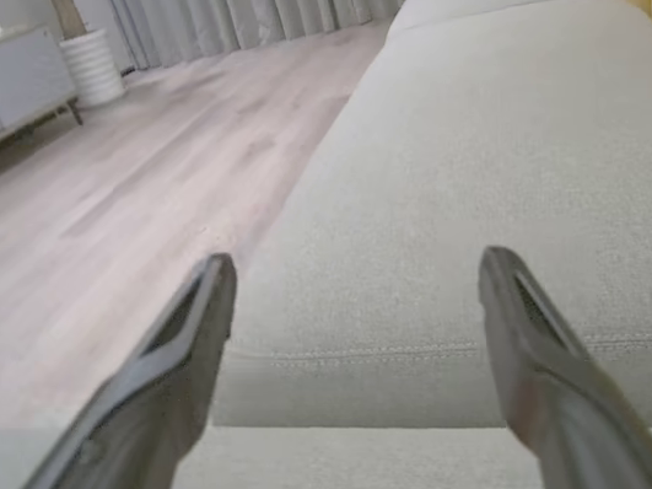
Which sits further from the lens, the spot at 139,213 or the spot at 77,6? spot at 77,6
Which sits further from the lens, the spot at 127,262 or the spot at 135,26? spot at 135,26
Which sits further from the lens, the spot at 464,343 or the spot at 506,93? spot at 506,93
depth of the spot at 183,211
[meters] 1.71
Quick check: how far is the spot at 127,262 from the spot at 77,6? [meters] 2.25
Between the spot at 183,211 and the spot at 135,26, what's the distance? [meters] 2.60
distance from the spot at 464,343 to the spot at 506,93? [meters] 0.46
